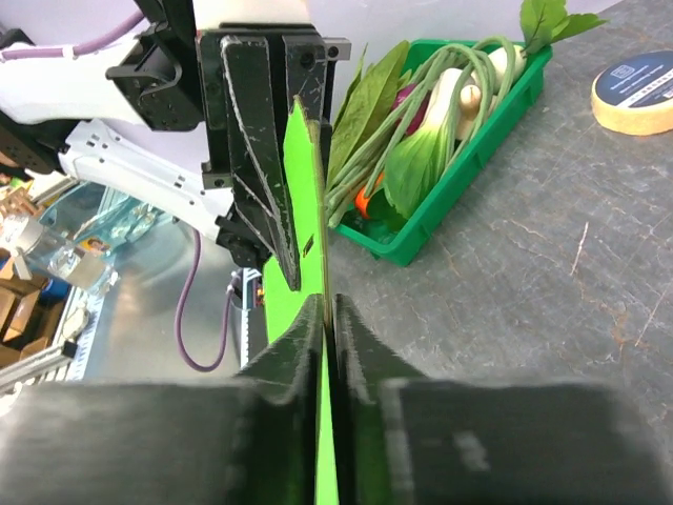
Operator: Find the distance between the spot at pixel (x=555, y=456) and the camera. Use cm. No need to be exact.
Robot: 3 cm
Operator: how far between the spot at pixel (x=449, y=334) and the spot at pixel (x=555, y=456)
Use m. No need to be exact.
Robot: 0.44 m
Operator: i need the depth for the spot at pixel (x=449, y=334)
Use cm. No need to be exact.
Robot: 45 cm
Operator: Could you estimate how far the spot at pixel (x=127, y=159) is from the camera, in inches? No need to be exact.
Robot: 19 in
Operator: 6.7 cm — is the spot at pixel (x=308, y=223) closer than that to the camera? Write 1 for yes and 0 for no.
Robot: 0
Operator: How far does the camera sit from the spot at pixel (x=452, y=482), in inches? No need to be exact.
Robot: 1 in
